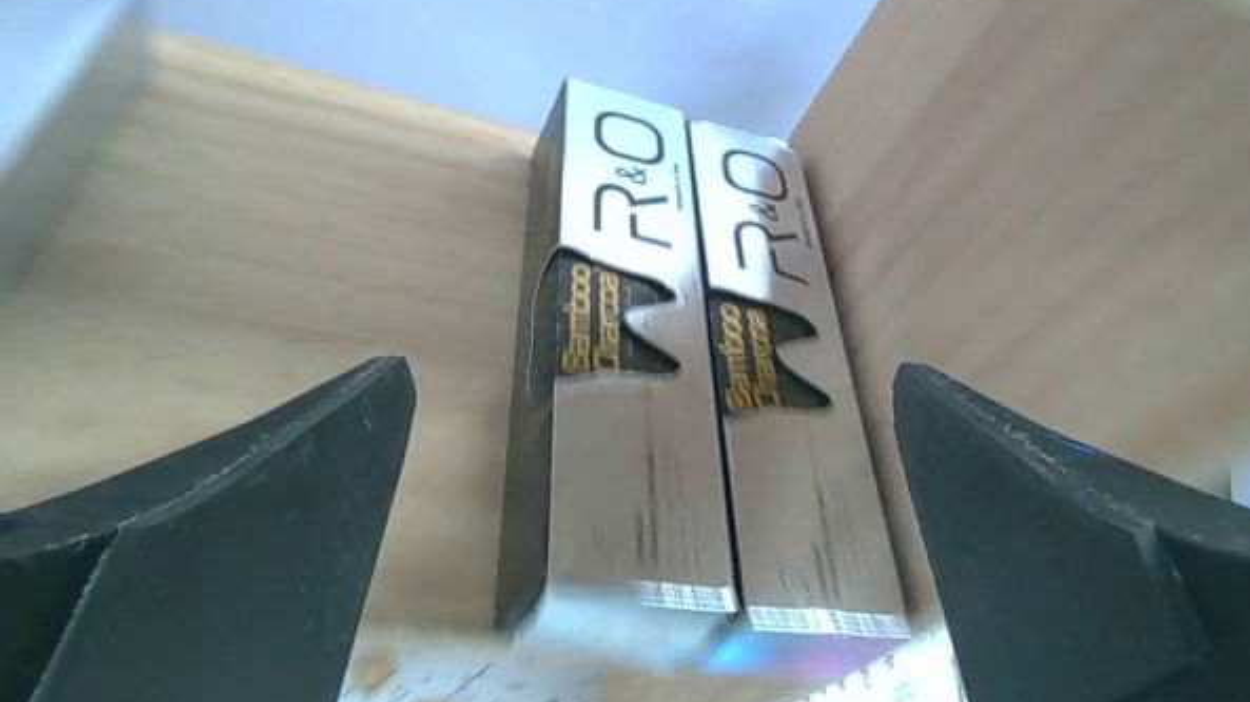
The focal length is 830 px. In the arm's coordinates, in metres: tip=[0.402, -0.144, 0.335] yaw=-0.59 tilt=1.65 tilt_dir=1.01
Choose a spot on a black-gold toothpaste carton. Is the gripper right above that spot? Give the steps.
Black-gold toothpaste carton: pixel (616, 568)
Spot straight below the gripper: (551, 527)
Offset right in the image: about 0.017 m
Offset up in the image: about -0.007 m
Image right, in the arm's axes = (cos(yaw), sin(yaw)) = (cos(-0.59), sin(-0.59)) = (0.831, -0.556)
Image up, in the arm's axes = (-sin(yaw), cos(yaw)) = (0.556, 0.831)
Move = offset right * image right + offset up * image up = 0.017 * (0.831, -0.556) + (-0.007) * (0.556, 0.831) = (0.010, -0.015) m
Target = tip + move = (0.402, -0.144) + (0.010, -0.015) = (0.412, -0.159) m
Length of the move = sqrt(0.010^2 + (-0.015)^2) = 0.018 m
Lined up (within 0.02 m)? 0.018 < 0.02, so yes
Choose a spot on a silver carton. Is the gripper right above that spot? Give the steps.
Silver carton: pixel (72, 7)
Spot straight below the gripper: (551, 527)
Offset right in the image: about -0.157 m
Offset up in the image: about 0.127 m
Image right, in the arm's axes = (cos(yaw), sin(yaw)) = (cos(-0.59), sin(-0.59)) = (0.831, -0.556)
Image up, in the arm's axes = (-sin(yaw), cos(yaw)) = (0.556, 0.831)
Move = offset right * image right + offset up * image up = -0.157 * (0.831, -0.556) + 0.127 * (0.556, 0.831) = (-0.060, 0.193) m
Target = tip + move = (0.402, -0.144) + (-0.060, 0.193) = (0.342, 0.049) m
Length of the move = sqrt((-0.060)^2 + 0.193^2) = 0.202 m
Lined up (within 0.02 m)? 0.202 >= 0.02, so no
